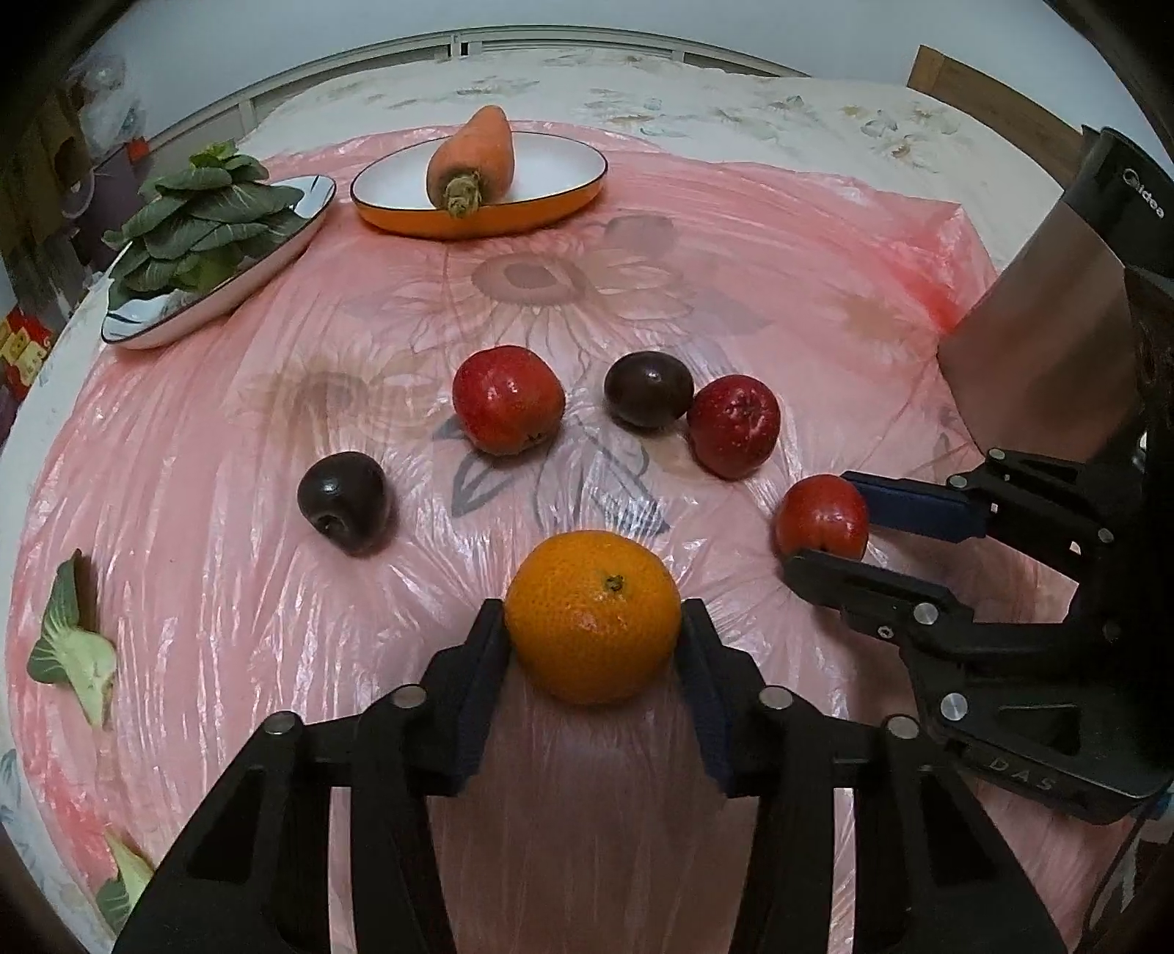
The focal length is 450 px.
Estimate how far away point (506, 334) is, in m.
0.17
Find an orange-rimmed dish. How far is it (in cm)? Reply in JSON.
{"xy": [557, 195], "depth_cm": 20.6}
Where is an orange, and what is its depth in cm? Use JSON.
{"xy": [593, 616], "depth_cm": 9.5}
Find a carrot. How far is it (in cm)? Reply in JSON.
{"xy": [473, 161], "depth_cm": 18.0}
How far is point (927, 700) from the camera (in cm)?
7.4
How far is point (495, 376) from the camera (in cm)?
12.7
